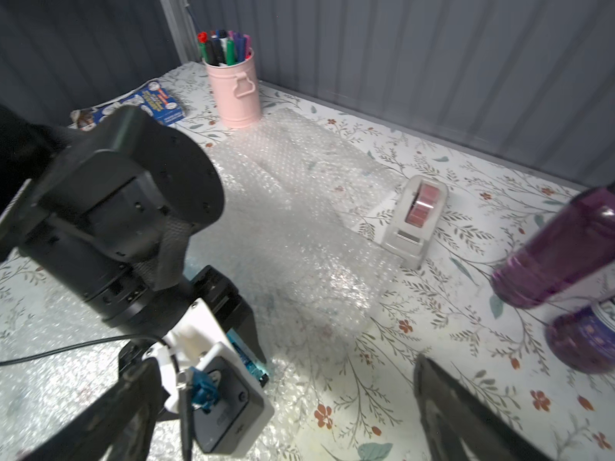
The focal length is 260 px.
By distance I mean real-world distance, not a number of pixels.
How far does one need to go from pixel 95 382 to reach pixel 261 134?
17.29 inches

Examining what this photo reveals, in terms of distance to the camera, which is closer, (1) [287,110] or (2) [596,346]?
(2) [596,346]

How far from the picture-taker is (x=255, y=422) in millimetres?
141

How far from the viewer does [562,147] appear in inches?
16.82

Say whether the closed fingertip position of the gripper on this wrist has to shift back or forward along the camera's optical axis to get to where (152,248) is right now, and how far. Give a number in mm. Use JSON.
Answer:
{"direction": "forward", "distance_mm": 37}

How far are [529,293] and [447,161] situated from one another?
245mm

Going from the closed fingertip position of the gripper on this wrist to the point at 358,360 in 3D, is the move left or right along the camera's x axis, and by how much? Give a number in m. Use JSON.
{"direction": "right", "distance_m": 0.059}

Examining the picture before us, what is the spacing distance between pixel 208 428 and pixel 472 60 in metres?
0.539

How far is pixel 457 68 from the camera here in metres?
0.432

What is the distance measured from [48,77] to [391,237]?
74.3cm

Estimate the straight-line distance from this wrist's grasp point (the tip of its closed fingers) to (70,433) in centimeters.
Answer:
6.3

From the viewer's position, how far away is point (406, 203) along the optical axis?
1.165ft

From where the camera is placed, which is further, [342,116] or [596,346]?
[342,116]

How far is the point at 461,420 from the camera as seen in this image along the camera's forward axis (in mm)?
73

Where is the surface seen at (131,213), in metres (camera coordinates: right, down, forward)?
(-0.087, -0.008, 0.121)

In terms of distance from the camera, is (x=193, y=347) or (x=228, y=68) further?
(x=228, y=68)

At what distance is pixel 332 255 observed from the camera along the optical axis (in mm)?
359

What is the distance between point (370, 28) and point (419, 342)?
18.84 inches

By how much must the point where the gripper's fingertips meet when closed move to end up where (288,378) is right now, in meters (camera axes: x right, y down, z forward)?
(-0.016, 0.096, 0.177)

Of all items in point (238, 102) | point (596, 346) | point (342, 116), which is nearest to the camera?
point (596, 346)

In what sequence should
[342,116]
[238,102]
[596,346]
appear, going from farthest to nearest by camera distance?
1. [342,116]
2. [238,102]
3. [596,346]

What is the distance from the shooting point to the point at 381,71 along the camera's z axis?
498 mm

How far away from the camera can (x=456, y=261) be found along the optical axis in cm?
35.6

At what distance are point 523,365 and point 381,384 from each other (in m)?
0.149

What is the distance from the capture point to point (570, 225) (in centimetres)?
23.8

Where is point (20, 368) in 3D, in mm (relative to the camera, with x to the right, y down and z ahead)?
(-324, 145, 272)

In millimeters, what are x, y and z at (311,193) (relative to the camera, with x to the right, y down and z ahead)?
(5, -57, 424)
